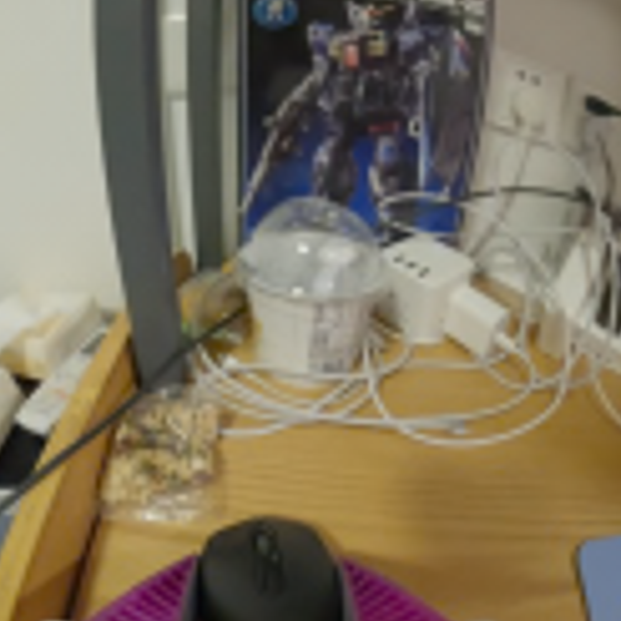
### Distance from camera: which is greater, the spot at (x=573, y=396) or the spot at (x=22, y=497)?
The spot at (x=573, y=396)

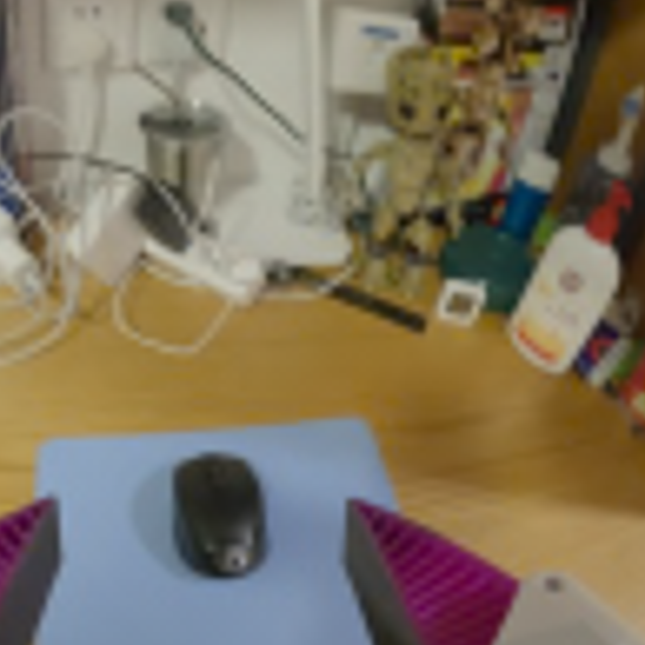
### Distance from camera: which is greater, the spot at (x=216, y=428) or the spot at (x=395, y=256)?
The spot at (x=395, y=256)

